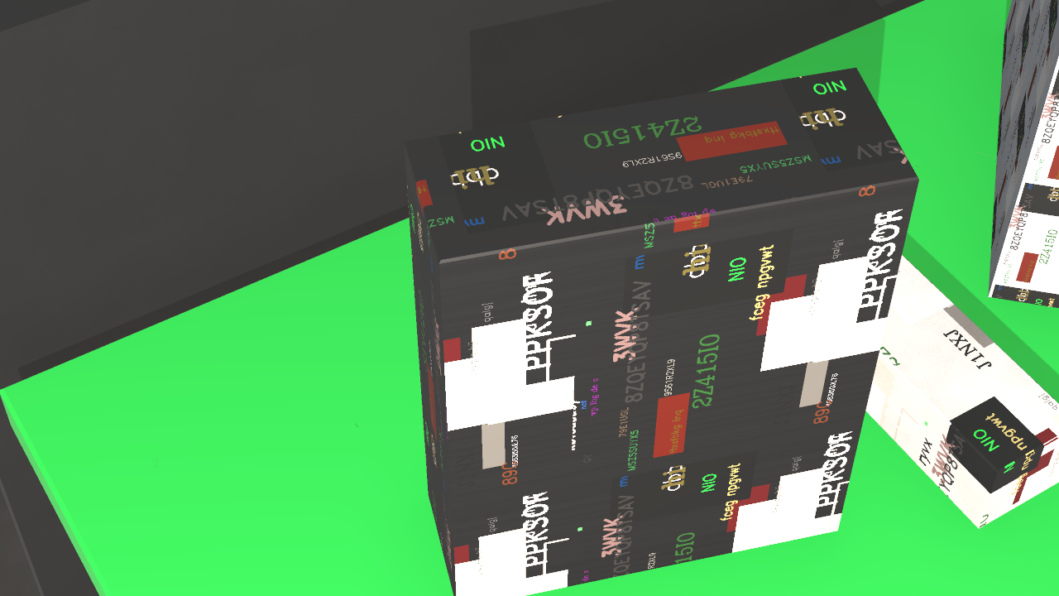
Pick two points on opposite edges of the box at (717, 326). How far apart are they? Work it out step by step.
Real span ≈ 17.4 cm
Edge pixels: (420, 375), (891, 298)
Apparent span = sqrt((891 - 420)^2 + (375 - 298)^2) = 477 px
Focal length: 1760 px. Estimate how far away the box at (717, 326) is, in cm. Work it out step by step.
Distance from the camera = focal length * real span / apparent span = 1760 * 17.4 / 477 = 64.2 cm
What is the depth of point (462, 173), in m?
0.580
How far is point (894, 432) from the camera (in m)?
0.758
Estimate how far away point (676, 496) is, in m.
0.682
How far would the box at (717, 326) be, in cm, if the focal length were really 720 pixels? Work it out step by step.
Distance from the camera = focal length * real span / apparent span = 720 * 17.4 / 477 = 26.3 cm
